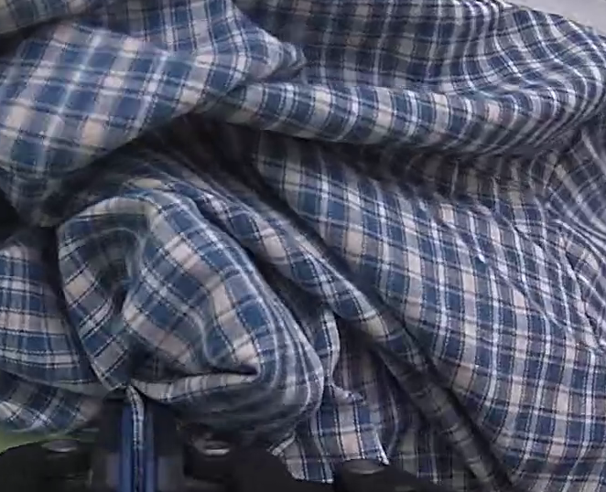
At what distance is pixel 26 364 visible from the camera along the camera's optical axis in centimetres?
14.7

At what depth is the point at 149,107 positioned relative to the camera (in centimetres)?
14.3

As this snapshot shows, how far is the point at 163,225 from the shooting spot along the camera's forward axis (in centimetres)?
13.8

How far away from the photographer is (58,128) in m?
0.138

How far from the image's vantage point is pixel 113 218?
0.461ft

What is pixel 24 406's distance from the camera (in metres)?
0.152

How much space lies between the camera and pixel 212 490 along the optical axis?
3.89 inches

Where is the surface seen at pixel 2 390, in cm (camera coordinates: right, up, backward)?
(-7.2, -3.6, -15.2)

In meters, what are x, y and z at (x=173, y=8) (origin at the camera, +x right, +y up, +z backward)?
(-0.030, 0.059, -0.160)

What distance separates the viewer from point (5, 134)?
137 mm

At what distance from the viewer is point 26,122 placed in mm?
138

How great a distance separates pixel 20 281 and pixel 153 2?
0.248 ft

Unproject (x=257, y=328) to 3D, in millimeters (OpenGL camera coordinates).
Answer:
(-9, -16, -134)
